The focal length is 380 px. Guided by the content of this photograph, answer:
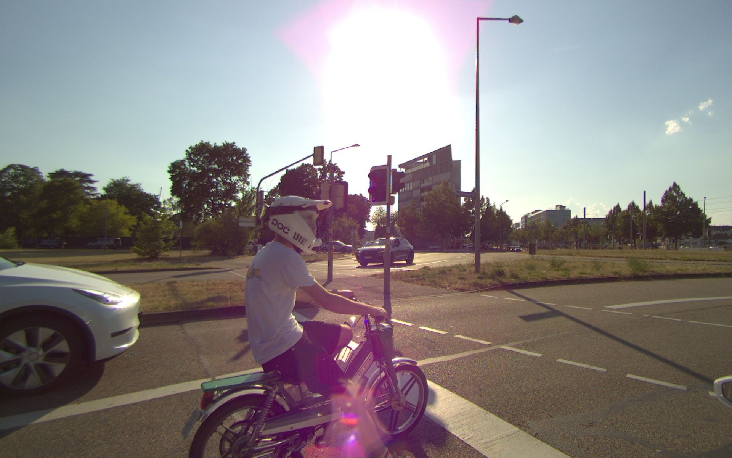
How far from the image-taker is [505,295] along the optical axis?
9044 millimetres

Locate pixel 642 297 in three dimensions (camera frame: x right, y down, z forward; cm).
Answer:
(653, 151, 896)

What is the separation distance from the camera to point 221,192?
75.4 meters

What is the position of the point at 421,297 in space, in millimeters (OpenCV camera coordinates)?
(1222, 1461, 8667)

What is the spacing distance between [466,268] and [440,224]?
184ft

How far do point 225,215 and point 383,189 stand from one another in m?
25.3

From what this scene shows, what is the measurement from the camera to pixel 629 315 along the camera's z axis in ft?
23.0

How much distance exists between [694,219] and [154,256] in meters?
100

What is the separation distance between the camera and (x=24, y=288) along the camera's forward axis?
3.34 m

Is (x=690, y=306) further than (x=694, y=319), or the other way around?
(x=690, y=306)

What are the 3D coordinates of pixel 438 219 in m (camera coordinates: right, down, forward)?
(12.87, -2.13, 69.48)

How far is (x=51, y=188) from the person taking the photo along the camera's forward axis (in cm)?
6691

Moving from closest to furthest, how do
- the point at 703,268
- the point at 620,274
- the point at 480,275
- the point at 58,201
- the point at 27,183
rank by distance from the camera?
1. the point at 480,275
2. the point at 620,274
3. the point at 703,268
4. the point at 58,201
5. the point at 27,183

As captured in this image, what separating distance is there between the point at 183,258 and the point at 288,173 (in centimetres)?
4567

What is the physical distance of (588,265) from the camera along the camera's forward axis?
52.9ft

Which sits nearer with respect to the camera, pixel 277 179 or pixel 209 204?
pixel 277 179

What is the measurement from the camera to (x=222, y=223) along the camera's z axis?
103 ft

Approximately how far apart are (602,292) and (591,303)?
2.01 m

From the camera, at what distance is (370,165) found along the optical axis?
9812mm

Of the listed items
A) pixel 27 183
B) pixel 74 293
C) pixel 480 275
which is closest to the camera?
pixel 74 293

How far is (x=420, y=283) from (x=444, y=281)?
785 millimetres

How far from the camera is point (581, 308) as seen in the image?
7.62 m

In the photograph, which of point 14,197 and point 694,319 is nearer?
point 694,319
